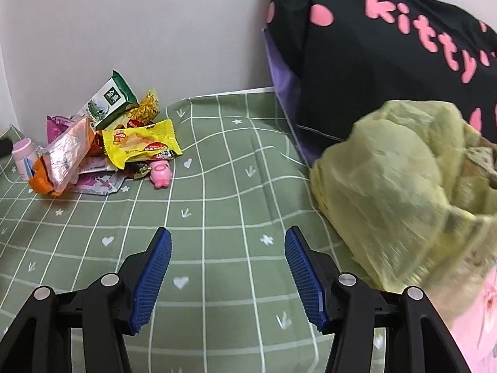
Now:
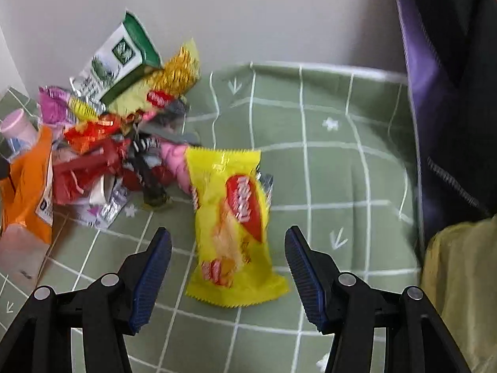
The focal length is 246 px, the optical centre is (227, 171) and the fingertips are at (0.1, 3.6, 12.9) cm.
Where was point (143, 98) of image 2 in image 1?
[124, 125]
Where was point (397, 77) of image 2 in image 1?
[271, 88]
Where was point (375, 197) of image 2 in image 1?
[264, 145]
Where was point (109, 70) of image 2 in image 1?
[101, 109]
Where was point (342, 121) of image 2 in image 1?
[244, 119]
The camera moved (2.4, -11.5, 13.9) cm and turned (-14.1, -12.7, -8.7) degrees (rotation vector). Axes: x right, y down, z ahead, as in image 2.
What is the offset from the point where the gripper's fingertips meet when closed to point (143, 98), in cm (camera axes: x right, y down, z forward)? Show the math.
Same point in image 1: (124, 125)
Lens distortion: too large to triangulate
Depth ≈ 24.8 cm
Right of the camera ≈ -9.2 cm
Down from the camera ≈ -8.0 cm
From the fingertips = (right, down, depth) − fingertips = (-9.2, -8.0, 24.8) − (0.1, 3.6, 12.9) = (-9.3, -11.6, 11.9) cm
Is that point where the fingertips would close? no
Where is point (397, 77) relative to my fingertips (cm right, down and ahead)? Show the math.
Same point in image 1: (271, 88)
Lens distortion: too large to triangulate
Depth ≈ 16.3 cm
Right of the camera ≈ 14.6 cm
Down from the camera ≈ -8.1 cm
From the fingertips = (right, down, depth) − fingertips = (14.6, -8.1, 16.3) − (0.1, 3.6, 12.9) = (14.5, -11.7, 3.4) cm
Is that point where the fingertips would close? no
